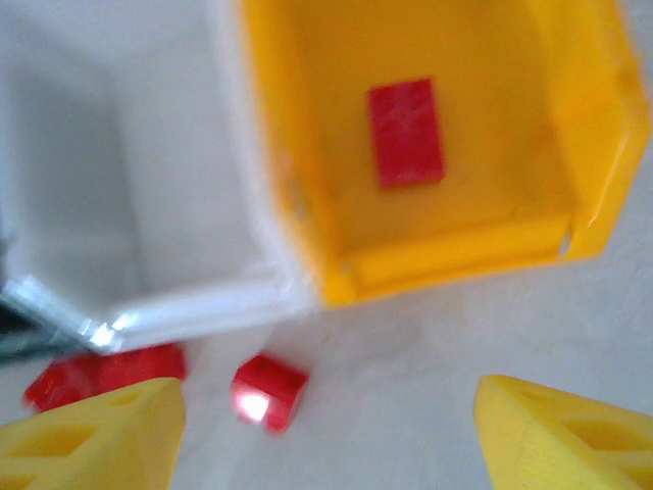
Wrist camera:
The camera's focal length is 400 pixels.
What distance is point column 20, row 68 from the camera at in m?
roughly 0.182m
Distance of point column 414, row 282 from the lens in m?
roughly 0.177m
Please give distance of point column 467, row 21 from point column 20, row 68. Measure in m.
roughly 0.216m
